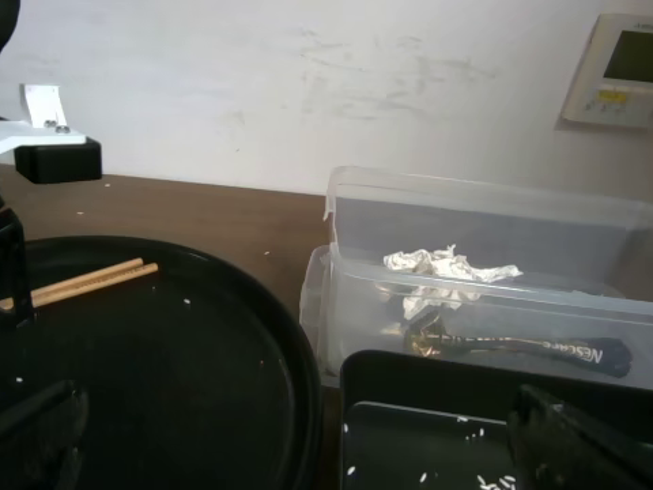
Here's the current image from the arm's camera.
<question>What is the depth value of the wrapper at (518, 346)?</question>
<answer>approx. 0.310 metres</answer>
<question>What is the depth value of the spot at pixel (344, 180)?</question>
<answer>approx. 0.421 metres</answer>
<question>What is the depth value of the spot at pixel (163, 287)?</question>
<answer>approx. 0.392 metres</answer>
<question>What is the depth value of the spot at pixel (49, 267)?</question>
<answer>approx. 0.393 metres</answer>
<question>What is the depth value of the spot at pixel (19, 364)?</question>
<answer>approx. 0.297 metres</answer>
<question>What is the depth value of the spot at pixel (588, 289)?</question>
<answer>approx. 0.478 metres</answer>
